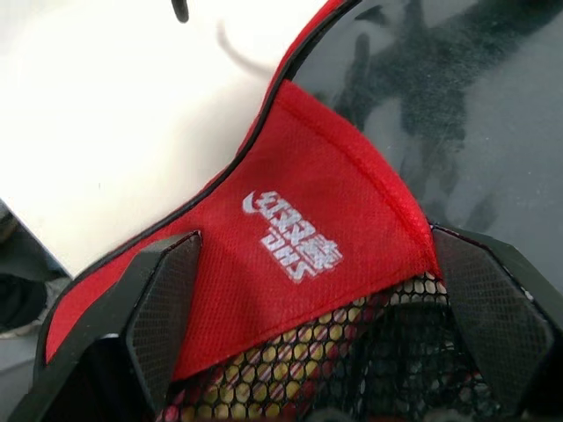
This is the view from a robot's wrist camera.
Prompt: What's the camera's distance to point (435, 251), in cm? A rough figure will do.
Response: 9 cm

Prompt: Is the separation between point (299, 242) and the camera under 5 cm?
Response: no

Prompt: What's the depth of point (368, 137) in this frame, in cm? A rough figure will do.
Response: 12 cm

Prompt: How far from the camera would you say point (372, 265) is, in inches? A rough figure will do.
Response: 4 in

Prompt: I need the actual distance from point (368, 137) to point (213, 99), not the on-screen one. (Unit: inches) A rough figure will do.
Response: 3 in

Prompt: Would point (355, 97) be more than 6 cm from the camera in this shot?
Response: yes

